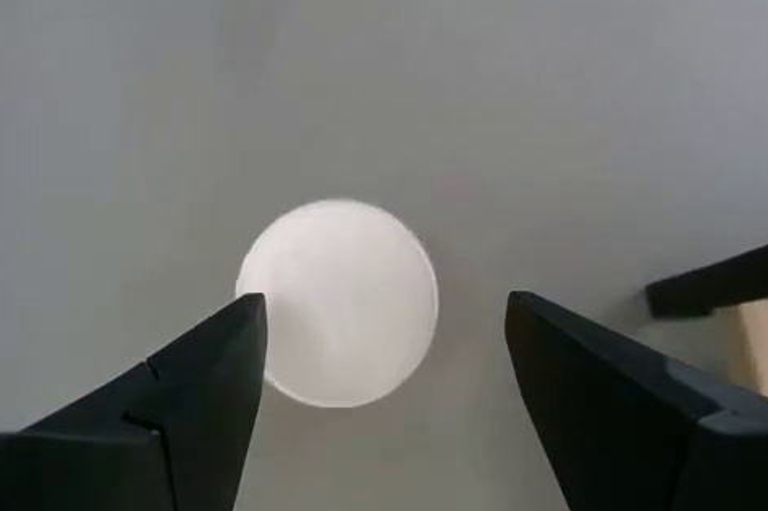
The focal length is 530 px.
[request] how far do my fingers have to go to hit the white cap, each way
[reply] 1.3 centimeters left; 0.3 centimeters up; 0.4 centimeters forward
